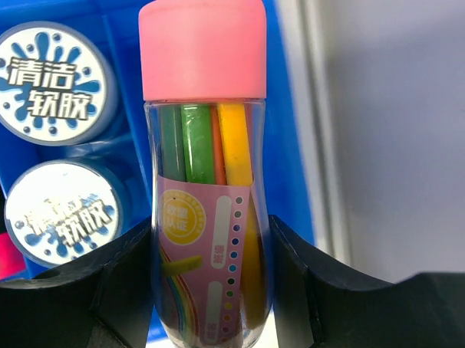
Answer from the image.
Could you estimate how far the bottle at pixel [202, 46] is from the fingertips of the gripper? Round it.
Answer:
approx. 8 cm
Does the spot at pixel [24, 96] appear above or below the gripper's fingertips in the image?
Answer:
above
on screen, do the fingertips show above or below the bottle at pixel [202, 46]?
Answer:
below
